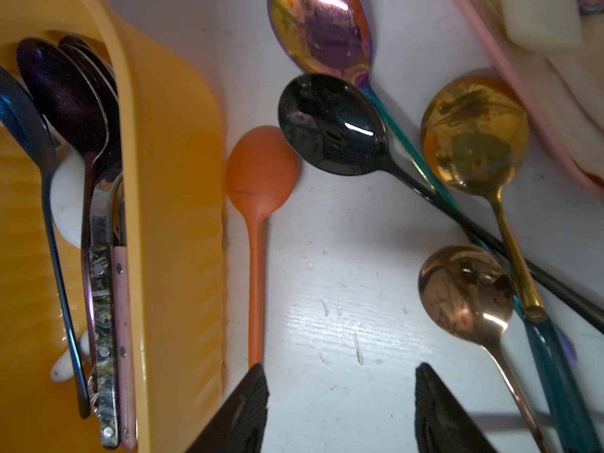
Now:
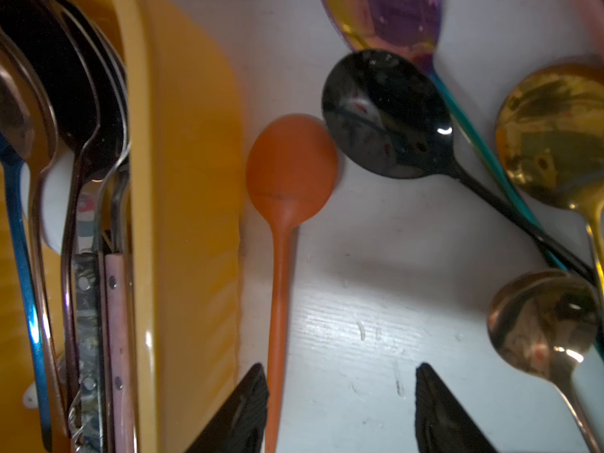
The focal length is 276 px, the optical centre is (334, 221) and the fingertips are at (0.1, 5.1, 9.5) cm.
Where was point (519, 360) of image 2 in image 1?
[446, 324]
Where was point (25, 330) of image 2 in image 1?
[56, 314]
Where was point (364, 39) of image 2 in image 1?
[309, 65]
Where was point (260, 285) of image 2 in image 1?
[241, 270]
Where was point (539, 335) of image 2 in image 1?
[461, 301]
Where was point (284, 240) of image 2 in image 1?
[257, 230]
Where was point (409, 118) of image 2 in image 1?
[343, 125]
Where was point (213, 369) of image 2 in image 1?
[197, 335]
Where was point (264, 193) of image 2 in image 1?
[238, 191]
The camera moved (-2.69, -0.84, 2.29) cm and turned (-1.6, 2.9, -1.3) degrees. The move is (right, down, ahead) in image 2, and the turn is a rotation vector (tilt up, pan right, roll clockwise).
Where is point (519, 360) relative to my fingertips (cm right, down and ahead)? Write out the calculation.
In image 1: (446, 324)
Lens distortion: small
With the camera's turn undone = (446, 324) rotated by (1.6, -2.9, 1.3) degrees = (427, 316)
Disparity in x = 427 - 519 = -92 px
Pixels from centre = 427 - 334 = 93 px
Depth = (focal length · move right - pixels from centre · move ahead) / disparity = (276 · (-2.69) - 93 · 2.29) / (-92) = (-742.44 - 212.97) / (-92) = -955.41 / (-92) = 10.4 cm
Right of the camera ≈ 7.0 cm
Down from the camera ≈ 4.9 cm
Offset = (right, down, depth) - fingertips = (7.0, 4.9, 10.4) - (0.1, 5.1, 9.5) = (6.9, -0.2, 0.9) cm
If I closed now, would that point be between the fingertips? no
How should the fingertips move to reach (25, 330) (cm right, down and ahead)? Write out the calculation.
In image 1: (56, 314)
Lens distortion: small
With the camera's turn undone = (56, 314) rotated by (1.6, -2.9, 1.3) degrees = (27, 304)
Disparity in y = 304 - 330 = -26 px
Pixels from centre = 304 - 221 = 83 px
Depth = (focal length · move down - pixels from centre · move ahead) / disparity = (276 · (-0.84) - 83 · 2.29) / (-26) = (-231.84 - 190.07) / (-26) = -421.91 / (-26) = 16.2 cm
Right of the camera ≈ -18.3 cm
Down from the camera ≈ 6.0 cm
Offset = (right, down, depth) - fingertips = (-18.3, 6.0, 16.2) - (0.1, 5.1, 9.5) = (-18.4, 0.9, 6.7) cm
If I closed now, would that point be between the fingertips? no
